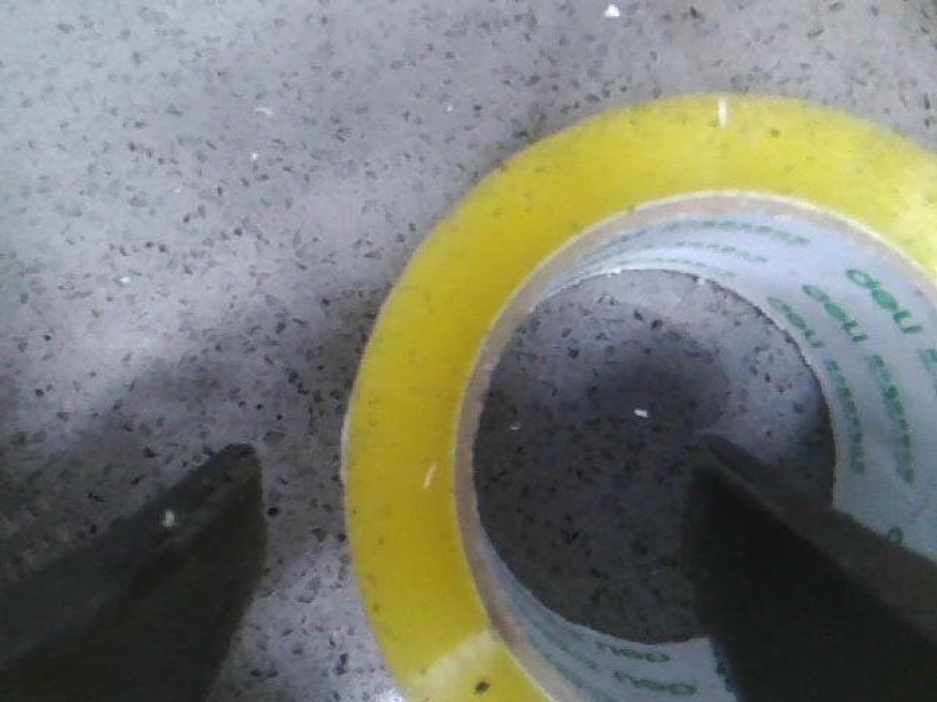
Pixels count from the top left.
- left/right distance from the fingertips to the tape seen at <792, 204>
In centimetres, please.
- 4.5 centimetres to the right.
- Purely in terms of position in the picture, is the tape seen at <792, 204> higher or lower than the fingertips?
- Higher.
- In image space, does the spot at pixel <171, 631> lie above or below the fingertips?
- Below.
